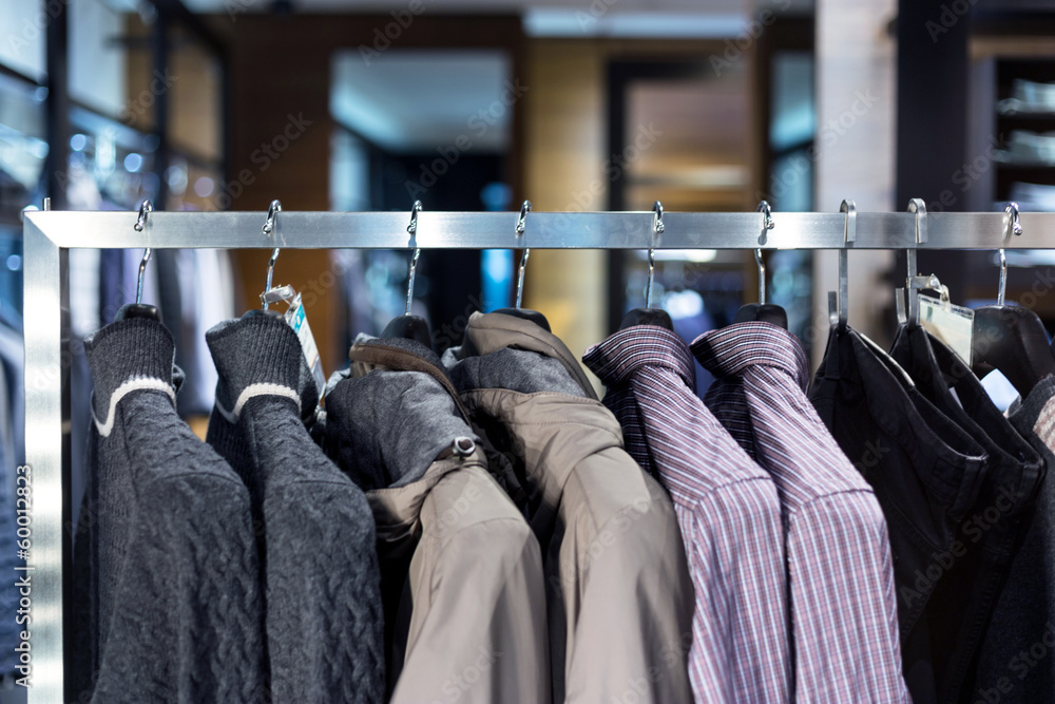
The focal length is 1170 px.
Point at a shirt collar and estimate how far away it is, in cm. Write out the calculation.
Position in the image: (751, 350)
Opposite edges: (692, 344), (805, 356)
Span in the image = √((805 - 692)² + (356 - 344)²) = 114 px
Physical span ≈ 9.3 cm
Distance from the camera = focal length × physical span / span in the image = 1170 × 9.3 / 114 = 95.4 cm
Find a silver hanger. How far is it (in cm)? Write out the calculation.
Position in the image: (843, 291)
Opposite edges: (839, 328), (850, 200)
Span in the image = √((850 - 839)² + (328 - 200)²) = 128 px
Physical span ≈ 11.6 cm
Distance from the camera = focal length × physical span / span in the image = 1170 × 11.6 / 128 = 106.0 cm
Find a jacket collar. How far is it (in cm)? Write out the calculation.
Position in the image: (520, 339)
Opposite edges: (468, 322), (592, 384)
Span in the image = √((592 - 468)² + (384 - 322)²) = 139 px
Physical span ≈ 11.6 cm
Distance from the camera = focal length × physical span / span in the image = 1170 × 11.6 / 139 = 97.6 cm
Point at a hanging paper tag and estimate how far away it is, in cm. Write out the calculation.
Position in the image: (306, 342)
Opposite edges: (293, 297), (322, 397)
Span in the image = √((322 - 293)² + (397 - 297)²) = 104 px
Physical span ≈ 9.7 cm
Distance from the camera = focal length × physical span / span in the image = 1170 × 9.7 / 104 = 109.1 cm
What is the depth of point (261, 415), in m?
0.922
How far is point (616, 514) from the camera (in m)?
0.829
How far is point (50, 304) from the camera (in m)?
0.993
